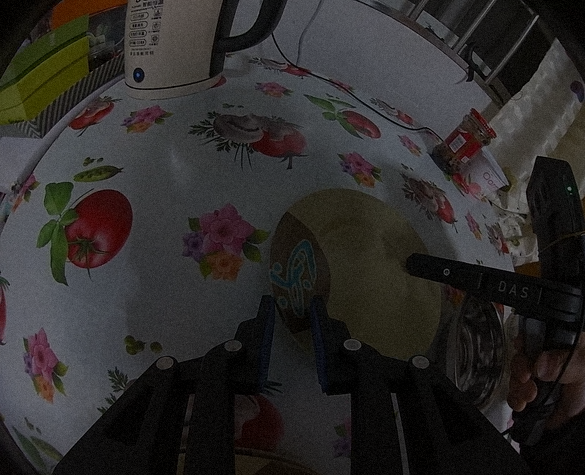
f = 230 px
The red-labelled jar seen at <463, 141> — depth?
266 mm
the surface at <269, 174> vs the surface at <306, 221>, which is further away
the surface at <269, 174>
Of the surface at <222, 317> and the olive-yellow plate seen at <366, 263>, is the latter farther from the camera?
yep
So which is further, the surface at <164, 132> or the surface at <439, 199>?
the surface at <439, 199>
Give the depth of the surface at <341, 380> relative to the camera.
64 mm
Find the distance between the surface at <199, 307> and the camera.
126 mm
